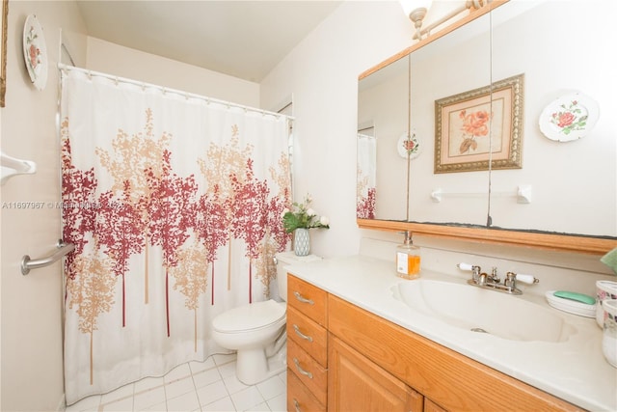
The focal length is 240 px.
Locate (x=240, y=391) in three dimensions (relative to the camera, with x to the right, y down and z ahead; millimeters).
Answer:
(-417, 1134, 1467)

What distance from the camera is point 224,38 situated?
6.37 feet

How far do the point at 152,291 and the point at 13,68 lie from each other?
1.27 m

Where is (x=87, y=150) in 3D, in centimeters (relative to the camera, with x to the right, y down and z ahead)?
(-127, -32, 138)

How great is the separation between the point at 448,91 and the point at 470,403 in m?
1.08

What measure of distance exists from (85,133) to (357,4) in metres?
1.79

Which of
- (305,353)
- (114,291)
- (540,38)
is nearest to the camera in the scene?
(540,38)

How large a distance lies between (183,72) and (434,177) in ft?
8.08

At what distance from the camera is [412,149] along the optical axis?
117 centimetres

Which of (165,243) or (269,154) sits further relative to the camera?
(269,154)

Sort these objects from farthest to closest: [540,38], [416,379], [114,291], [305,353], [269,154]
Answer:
[269,154] > [114,291] > [305,353] > [540,38] > [416,379]

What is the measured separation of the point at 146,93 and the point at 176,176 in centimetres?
55

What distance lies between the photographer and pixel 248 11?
1658mm

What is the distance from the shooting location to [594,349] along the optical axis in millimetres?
526

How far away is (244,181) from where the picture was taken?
73.2 inches

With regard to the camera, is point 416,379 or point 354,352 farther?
point 354,352

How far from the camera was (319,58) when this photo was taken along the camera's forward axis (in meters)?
1.80

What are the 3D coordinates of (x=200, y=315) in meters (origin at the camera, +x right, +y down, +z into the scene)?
(-0.78, 0.79, 1.72)

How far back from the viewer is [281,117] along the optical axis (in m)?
2.05

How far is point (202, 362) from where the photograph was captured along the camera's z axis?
172 cm

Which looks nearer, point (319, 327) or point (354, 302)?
point (354, 302)

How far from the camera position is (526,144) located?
0.81 metres

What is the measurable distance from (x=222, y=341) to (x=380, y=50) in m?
1.92
